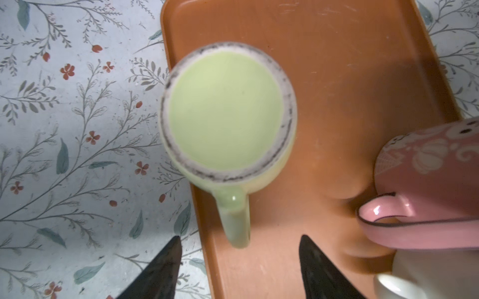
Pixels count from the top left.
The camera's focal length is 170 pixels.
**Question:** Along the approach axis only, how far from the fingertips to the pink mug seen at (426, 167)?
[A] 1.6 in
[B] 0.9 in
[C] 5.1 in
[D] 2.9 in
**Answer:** A

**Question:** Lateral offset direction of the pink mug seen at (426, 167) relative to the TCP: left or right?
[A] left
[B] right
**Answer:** B

